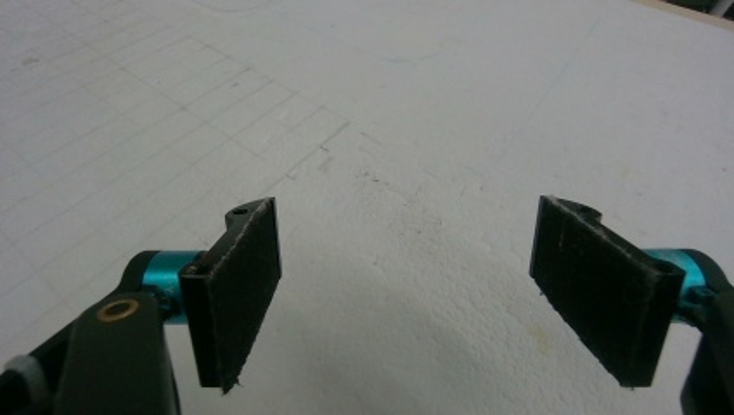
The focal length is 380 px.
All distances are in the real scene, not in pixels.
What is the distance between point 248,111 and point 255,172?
4.5 cm

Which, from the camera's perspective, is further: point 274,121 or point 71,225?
point 274,121

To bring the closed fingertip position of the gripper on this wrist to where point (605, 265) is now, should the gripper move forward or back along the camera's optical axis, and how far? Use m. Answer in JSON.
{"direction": "back", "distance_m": 0.038}

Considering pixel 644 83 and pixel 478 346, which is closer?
pixel 478 346

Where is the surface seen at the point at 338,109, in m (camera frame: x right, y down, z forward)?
(-0.015, -0.053, 0.207)

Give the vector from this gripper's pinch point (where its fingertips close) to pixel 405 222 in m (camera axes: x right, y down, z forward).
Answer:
(0.008, 0.000, 0.051)

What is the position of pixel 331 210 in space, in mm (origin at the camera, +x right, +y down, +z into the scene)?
(-15, 1, 166)

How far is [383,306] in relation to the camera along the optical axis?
0.140 metres

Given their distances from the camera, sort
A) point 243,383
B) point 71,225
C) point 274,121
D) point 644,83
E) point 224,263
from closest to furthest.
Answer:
point 224,263, point 243,383, point 71,225, point 274,121, point 644,83

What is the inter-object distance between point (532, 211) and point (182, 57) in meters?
0.221

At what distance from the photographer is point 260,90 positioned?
215 millimetres

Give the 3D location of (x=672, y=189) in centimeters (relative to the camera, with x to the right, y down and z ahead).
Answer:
(14.9, -0.9, 18.1)

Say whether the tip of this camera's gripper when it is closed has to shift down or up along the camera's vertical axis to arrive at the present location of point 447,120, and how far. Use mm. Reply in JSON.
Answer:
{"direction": "up", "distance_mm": 54}

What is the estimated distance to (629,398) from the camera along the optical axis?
4.88 inches

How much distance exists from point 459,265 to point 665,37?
26.0 centimetres

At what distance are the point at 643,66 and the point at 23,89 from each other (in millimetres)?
376

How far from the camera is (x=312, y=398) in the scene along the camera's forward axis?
0.395 ft

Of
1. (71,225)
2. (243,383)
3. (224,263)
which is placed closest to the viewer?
(224,263)

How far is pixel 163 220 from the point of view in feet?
0.523

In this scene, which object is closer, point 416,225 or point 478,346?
point 478,346

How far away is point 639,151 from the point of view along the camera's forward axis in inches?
7.73

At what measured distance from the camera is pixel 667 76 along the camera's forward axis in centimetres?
23.9

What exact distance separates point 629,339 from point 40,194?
0.218 metres

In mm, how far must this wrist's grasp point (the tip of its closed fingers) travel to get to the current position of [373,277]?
41

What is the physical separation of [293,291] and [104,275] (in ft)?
0.239

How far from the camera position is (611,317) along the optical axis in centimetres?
7.3

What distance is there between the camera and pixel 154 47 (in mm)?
238
